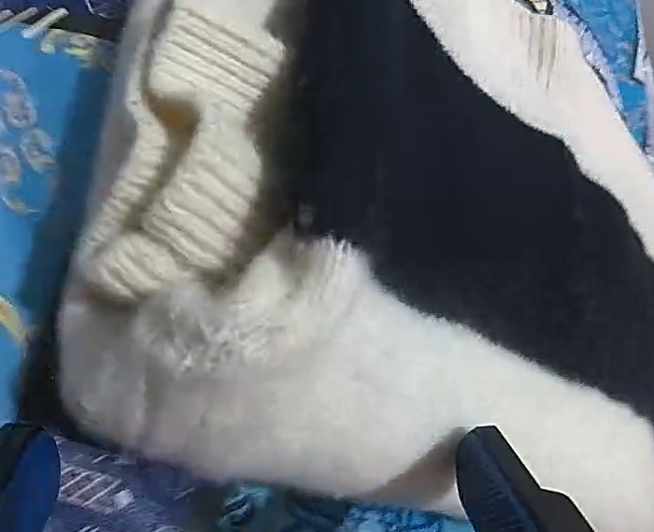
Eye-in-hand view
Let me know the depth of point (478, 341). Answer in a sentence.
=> The distance from the camera to point (478, 341) is 13.4 centimetres.
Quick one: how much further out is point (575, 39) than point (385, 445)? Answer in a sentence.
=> Along the depth axis, point (575, 39) lies beyond point (385, 445) by 12.2 centimetres.
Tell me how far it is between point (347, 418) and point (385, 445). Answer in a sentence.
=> Point (347, 418) and point (385, 445) are 1.2 centimetres apart.
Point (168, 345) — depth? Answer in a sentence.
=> Point (168, 345) appears at a camera distance of 9.5 centimetres.
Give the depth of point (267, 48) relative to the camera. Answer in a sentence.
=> The estimated depth of point (267, 48) from the camera is 12.3 centimetres.
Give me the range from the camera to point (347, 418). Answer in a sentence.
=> Point (347, 418) sits 10.8 centimetres from the camera.
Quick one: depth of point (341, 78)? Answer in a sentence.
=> The distance between the camera and point (341, 78) comes out to 11.9 centimetres.
